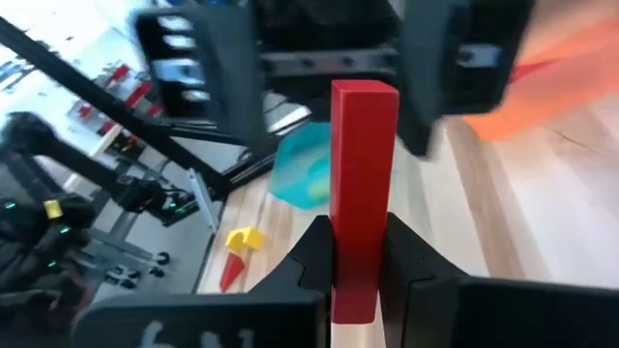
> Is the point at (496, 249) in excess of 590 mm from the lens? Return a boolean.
false
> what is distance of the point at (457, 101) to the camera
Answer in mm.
166 mm
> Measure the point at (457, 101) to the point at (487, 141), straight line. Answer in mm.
227 mm
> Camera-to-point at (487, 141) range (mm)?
357 mm
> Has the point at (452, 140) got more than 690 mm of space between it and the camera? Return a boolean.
false
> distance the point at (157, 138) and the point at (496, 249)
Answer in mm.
614 mm
